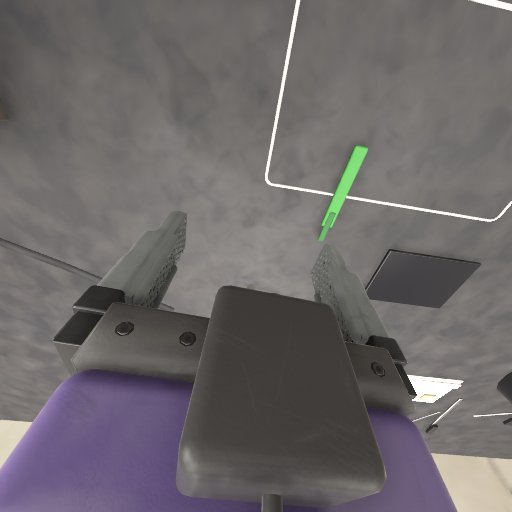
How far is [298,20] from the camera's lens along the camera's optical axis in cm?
17.1

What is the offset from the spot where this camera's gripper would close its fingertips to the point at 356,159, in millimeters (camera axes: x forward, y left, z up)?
(64, -102, 88)

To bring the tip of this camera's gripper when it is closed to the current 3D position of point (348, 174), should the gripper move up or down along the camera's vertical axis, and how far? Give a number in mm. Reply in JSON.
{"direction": "up", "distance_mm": 77}

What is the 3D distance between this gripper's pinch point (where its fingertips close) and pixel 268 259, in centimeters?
14.7

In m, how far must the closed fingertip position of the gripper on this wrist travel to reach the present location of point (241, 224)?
0.120

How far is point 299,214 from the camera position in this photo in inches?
10.39

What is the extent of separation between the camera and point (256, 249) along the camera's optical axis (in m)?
0.294

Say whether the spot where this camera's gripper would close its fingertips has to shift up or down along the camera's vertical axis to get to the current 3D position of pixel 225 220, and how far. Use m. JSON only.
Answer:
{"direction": "up", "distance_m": 0.035}

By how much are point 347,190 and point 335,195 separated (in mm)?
13

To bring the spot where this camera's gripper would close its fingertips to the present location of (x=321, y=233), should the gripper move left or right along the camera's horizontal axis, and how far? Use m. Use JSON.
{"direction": "right", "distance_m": 0.081}

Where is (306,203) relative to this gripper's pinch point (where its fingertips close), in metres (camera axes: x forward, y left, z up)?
(0.098, -0.060, 0.053)

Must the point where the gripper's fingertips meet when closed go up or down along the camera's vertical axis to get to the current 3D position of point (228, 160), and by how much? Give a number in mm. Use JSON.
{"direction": "up", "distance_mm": 91}

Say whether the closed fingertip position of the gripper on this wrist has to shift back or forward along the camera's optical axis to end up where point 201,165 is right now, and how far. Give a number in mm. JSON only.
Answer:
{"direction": "forward", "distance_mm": 76}

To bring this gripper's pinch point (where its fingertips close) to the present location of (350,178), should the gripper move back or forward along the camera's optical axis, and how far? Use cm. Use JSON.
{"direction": "forward", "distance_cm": 7.5}

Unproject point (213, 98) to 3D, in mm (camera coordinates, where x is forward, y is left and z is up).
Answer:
(200, 38, 142)

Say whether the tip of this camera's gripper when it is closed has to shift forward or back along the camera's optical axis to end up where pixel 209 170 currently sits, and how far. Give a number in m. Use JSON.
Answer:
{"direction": "forward", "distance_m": 0.078}

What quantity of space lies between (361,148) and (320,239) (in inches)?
4.14

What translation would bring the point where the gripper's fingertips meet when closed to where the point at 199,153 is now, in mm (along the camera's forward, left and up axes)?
(69, 56, 97)

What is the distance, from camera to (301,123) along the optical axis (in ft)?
0.689
